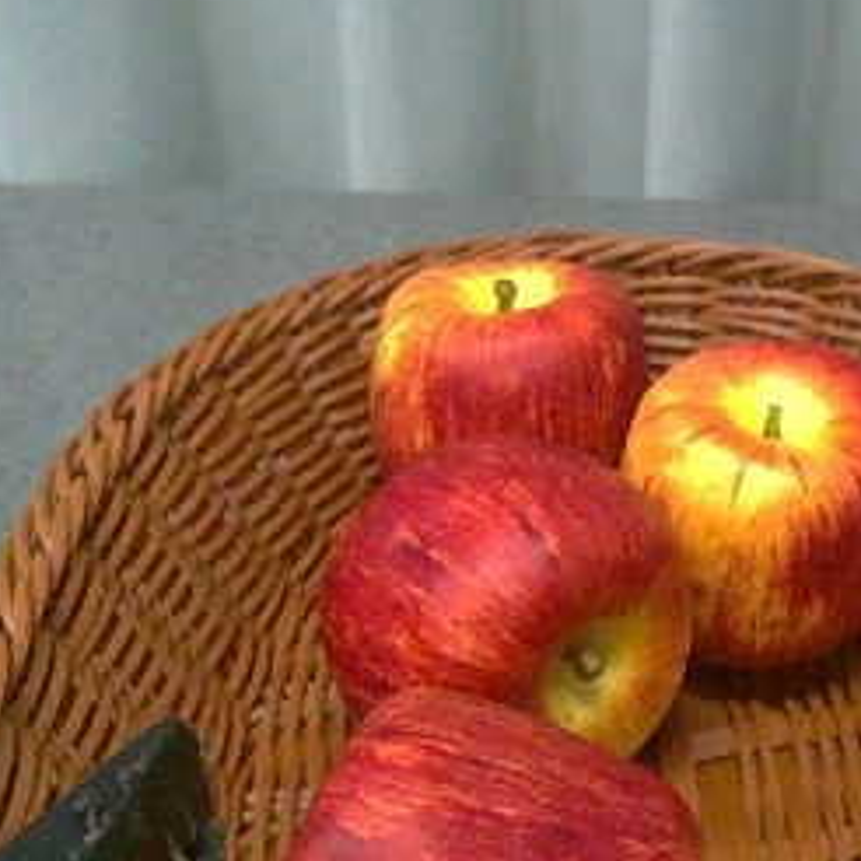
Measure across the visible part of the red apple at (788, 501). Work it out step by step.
Real span ≈ 7.2 cm
Endpoints: (725, 344), (845, 643)
Span in the image = √((845 − 725)² + (643 − 344)²) = 322 px
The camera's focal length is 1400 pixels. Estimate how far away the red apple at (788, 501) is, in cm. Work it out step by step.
Distance from the camera = focal length × real span ÷ span in the image = 1400 × 7.2 ÷ 322 = 31.3 cm
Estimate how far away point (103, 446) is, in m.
0.302
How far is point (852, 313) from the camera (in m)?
0.379
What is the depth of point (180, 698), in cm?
28.9
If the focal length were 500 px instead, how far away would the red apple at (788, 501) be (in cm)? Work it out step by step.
Distance from the camera = focal length × real span ÷ span in the image = 500 × 7.2 ÷ 322 = 11.2 cm
